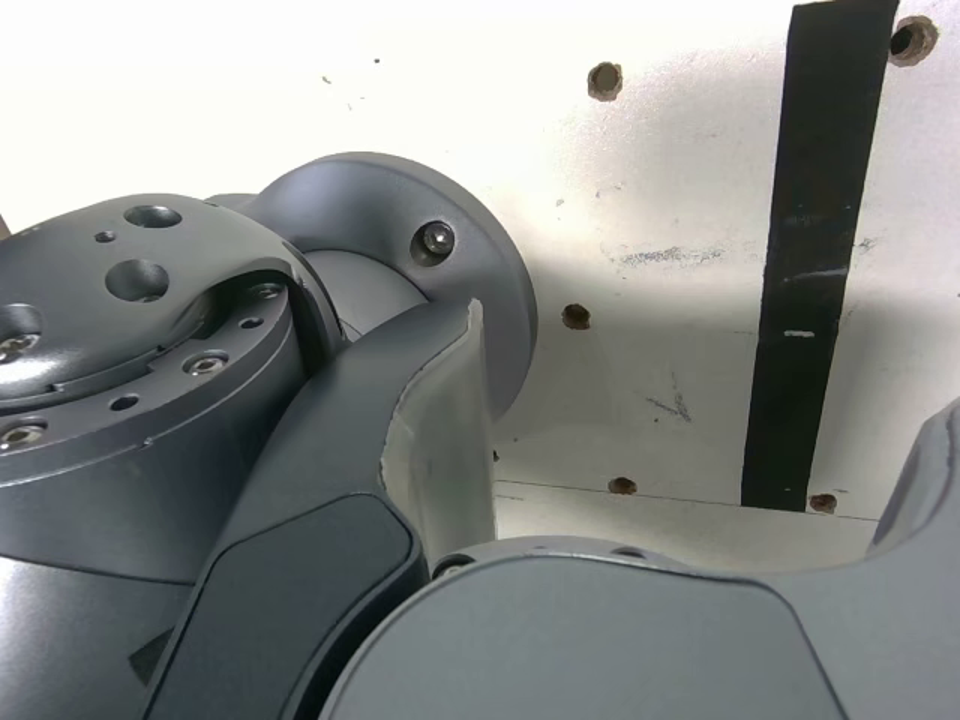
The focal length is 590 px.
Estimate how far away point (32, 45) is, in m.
0.185
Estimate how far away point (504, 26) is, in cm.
14.4
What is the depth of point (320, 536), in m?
0.071
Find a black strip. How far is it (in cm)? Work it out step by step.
Location: (810, 254)
Endpoints: (769, 243), (850, 258)
Size in the image = √((850 − 769)² + (258 − 243)²) = 82 px
Physical size ≈ 2.0 cm
Distance from the camera = focal length × physical size ÷ size in the image = 590 × 2.0 ÷ 82 = 14.4 cm
